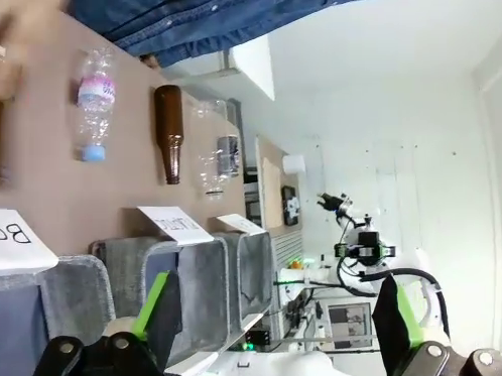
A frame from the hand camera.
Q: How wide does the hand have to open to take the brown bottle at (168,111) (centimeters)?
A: Maybe 5.1cm.
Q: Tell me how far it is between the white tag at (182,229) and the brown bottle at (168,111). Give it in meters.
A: ~0.239m
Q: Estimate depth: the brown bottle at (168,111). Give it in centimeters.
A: Its depth is about 68.4cm.
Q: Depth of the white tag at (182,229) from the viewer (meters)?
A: Approximately 0.600m.
